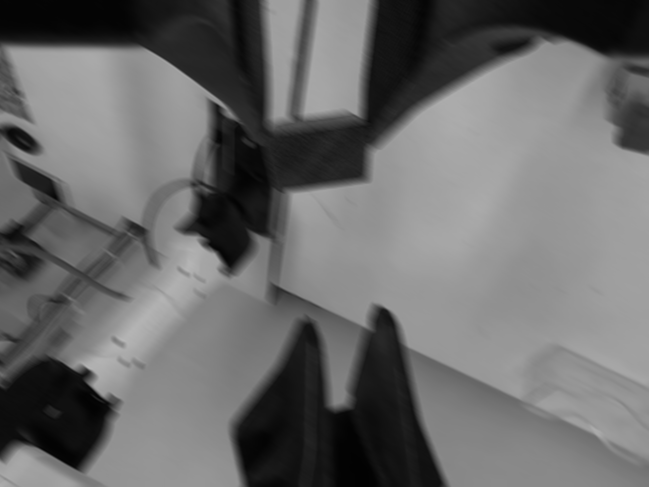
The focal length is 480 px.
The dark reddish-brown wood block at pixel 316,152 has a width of 3.0cm.
